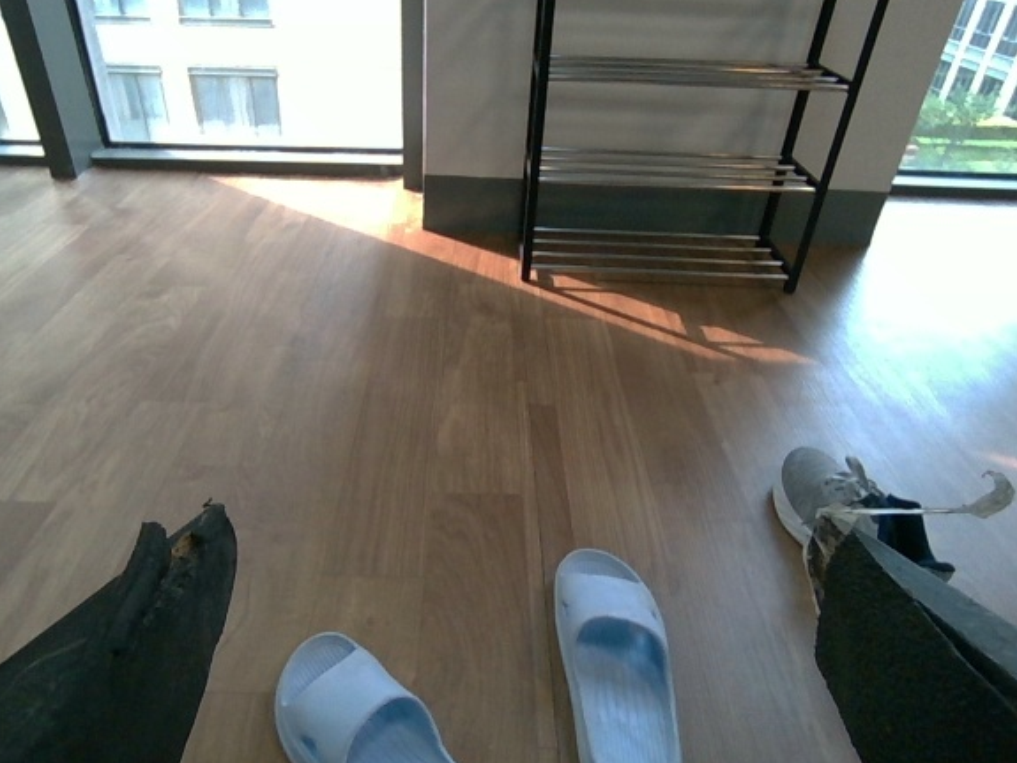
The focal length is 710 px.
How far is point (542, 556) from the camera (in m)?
0.75
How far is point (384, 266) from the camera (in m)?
1.33
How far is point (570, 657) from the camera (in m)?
0.63
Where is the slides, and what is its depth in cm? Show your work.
Position in the image: (614, 664)
Opposite edges: (569, 683), (671, 664)
Apparent span = sqrt((671 - 569)^2 + (683 - 664)^2) = 104 px
Real span ≈ 9.2 cm
Distance = focal length * real span / apparent span = 710 * 9.2 / 104 = 62.8 cm
